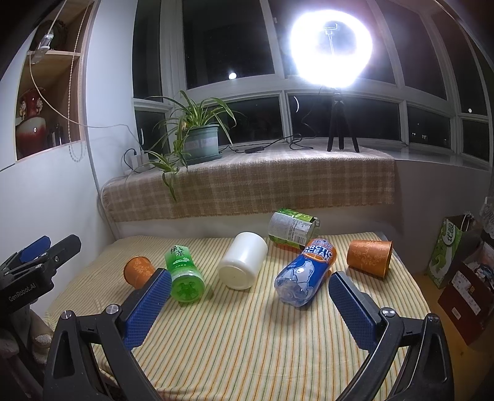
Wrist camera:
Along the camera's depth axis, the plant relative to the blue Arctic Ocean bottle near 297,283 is farther.
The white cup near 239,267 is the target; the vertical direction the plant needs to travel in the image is down.
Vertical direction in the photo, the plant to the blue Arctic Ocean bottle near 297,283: down.
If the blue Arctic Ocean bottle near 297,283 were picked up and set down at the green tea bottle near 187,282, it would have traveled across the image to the left.
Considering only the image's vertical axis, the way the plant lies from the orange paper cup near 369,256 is up.
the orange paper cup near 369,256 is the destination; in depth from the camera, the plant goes closer
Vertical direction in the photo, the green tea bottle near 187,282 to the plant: up.
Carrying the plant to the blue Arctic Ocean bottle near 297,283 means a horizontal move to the right in the frame.
